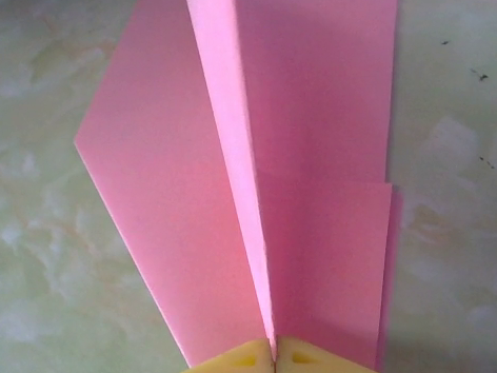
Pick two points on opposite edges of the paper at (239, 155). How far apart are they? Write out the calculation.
Actual size ≈ 9.4 cm
Endpoints: (81, 154), (385, 156)
Size in the image = √((385 - 81)² + (156 - 154)²) = 304 px
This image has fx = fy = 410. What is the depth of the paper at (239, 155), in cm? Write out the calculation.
Depth = focal length × actual size / size in the image = 410 × 9.4 / 304 = 12.7 cm
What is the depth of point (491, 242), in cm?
10.2
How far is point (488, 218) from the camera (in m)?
0.104
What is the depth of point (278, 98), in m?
0.126
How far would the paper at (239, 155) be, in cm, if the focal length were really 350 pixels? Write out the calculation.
Depth = focal length × actual size / size in the image = 350 × 9.4 / 304 = 10.8 cm
